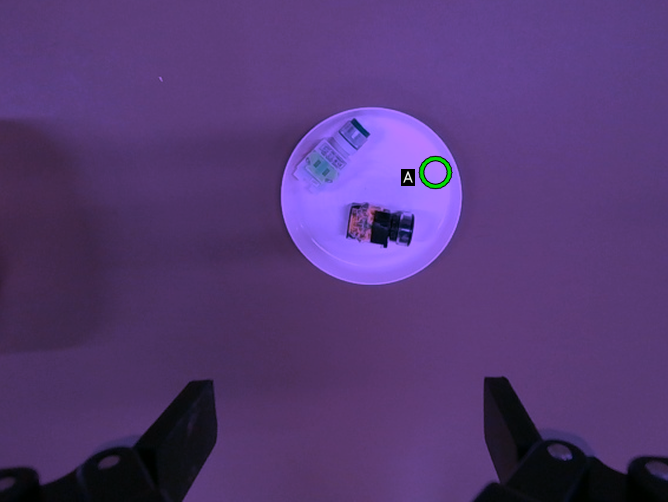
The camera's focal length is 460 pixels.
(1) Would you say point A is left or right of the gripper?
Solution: right
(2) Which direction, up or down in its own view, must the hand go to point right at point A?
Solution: up
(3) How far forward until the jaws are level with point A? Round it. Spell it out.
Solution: thirty-two centimetres
